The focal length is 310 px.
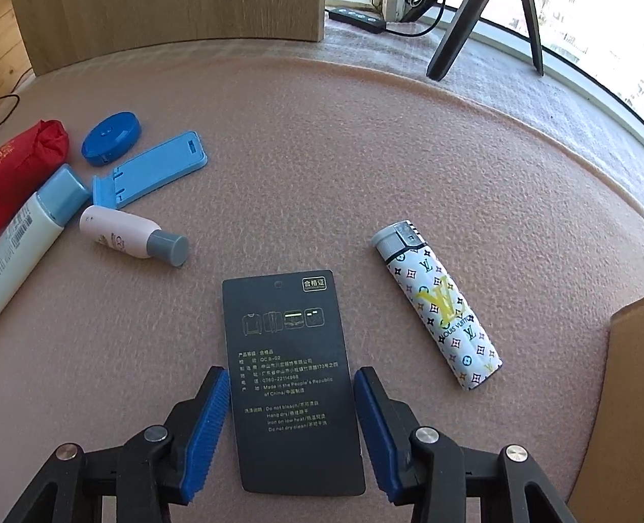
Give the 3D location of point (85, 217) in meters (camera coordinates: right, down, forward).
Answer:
(-0.130, -0.029, 0.137)

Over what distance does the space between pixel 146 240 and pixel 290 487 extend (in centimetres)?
12.9

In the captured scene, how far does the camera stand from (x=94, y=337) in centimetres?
12.7

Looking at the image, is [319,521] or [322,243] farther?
[322,243]

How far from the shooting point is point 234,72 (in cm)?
22.5

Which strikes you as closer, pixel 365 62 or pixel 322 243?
pixel 322 243

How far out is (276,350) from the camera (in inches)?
4.82

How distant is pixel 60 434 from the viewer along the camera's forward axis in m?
0.102

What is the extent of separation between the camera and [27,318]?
13.0 centimetres

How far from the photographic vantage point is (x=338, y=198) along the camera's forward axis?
0.163 meters

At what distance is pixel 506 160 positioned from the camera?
0.599 feet

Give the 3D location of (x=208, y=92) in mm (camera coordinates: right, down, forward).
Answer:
(-86, -139, 213)

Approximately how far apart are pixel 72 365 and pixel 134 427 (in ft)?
0.173

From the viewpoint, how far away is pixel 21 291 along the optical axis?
138 millimetres

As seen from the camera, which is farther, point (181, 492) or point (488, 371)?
point (488, 371)

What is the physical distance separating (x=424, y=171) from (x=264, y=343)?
13.1 centimetres

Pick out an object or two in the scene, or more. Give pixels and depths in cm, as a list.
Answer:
- small pink bottle (132, 236): 13.3 cm
- patterned lighter (439, 315): 12.5 cm
- black card (292, 378): 11.8 cm

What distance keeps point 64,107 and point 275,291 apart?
13.86 inches
